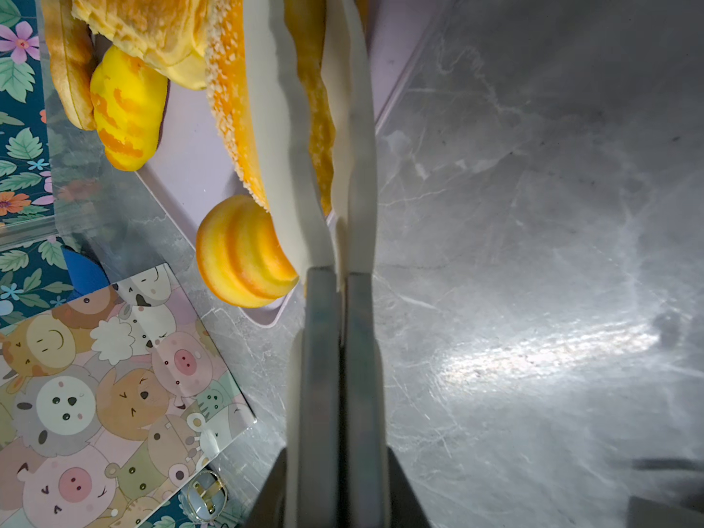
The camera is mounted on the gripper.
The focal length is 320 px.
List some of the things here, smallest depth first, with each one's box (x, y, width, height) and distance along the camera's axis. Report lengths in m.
1. yellow toy bread: [90, 46, 79, 126], 0.236 m
2. pink tray: [137, 0, 309, 327], 0.273 m

